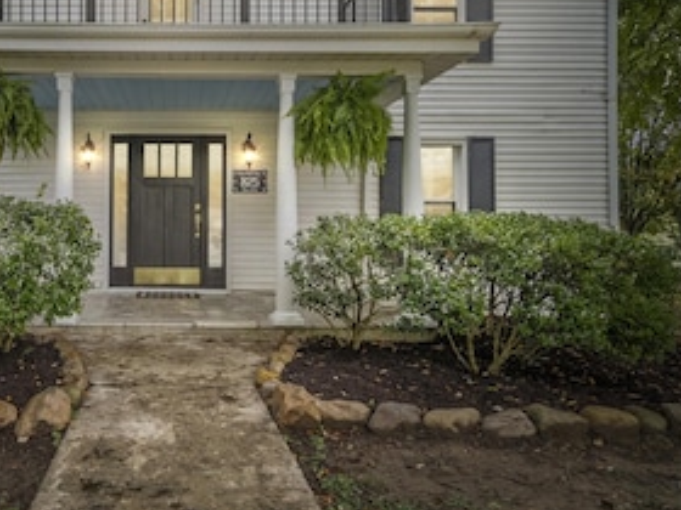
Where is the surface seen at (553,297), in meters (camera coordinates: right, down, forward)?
(1.27, 0.25, 4.46)

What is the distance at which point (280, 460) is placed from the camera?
3.09 metres

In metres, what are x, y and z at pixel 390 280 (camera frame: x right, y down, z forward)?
(0.27, 0.17, 4.55)

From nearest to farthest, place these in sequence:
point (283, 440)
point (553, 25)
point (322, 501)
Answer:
1. point (322, 501)
2. point (283, 440)
3. point (553, 25)

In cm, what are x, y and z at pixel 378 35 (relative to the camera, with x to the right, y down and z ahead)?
(29, -220, 605)

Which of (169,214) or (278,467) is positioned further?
(169,214)

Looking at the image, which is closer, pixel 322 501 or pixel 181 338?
pixel 322 501

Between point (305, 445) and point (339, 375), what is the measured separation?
2.97 feet

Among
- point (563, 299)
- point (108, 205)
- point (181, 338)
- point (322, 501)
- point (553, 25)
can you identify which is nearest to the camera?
point (322, 501)

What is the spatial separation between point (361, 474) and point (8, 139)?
14.4ft

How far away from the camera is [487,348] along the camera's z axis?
5129 millimetres

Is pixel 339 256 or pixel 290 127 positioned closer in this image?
pixel 339 256

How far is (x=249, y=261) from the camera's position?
27.3 ft

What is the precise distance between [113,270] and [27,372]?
430 centimetres

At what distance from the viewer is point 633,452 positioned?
13.0ft

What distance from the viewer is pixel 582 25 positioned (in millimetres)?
9316

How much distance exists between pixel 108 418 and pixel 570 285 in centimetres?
313

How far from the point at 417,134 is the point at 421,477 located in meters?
4.09

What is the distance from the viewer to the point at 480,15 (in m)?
8.72

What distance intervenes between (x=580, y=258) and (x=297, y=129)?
2762mm

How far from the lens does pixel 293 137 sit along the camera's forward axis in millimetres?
6082

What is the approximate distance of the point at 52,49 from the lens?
17.1 feet

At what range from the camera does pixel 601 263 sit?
450 centimetres
